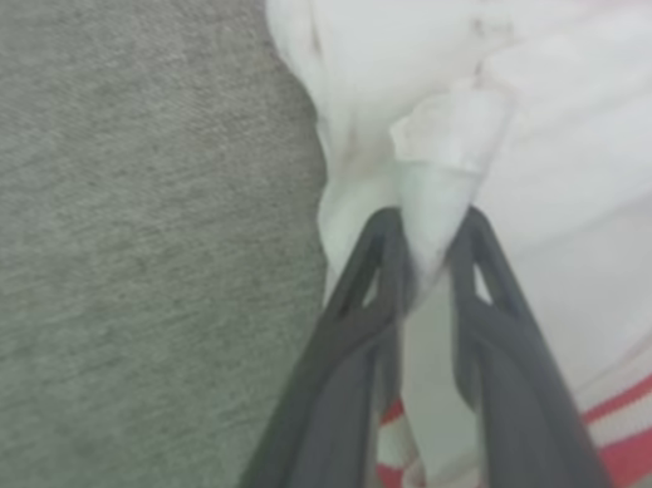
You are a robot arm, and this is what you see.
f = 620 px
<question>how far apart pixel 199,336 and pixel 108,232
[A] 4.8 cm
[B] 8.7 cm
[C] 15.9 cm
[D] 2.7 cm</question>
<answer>D</answer>
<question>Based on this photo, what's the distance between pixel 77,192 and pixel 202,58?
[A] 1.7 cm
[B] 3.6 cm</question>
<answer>B</answer>
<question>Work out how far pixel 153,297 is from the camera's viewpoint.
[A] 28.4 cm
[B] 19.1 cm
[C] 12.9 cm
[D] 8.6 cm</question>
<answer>C</answer>
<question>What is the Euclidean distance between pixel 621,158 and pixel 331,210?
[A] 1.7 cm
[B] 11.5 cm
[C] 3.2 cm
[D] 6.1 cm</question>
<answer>D</answer>
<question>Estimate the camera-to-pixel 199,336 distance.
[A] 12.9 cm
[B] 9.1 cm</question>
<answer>A</answer>
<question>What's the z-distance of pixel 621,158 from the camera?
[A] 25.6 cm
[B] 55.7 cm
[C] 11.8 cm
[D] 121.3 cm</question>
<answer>C</answer>
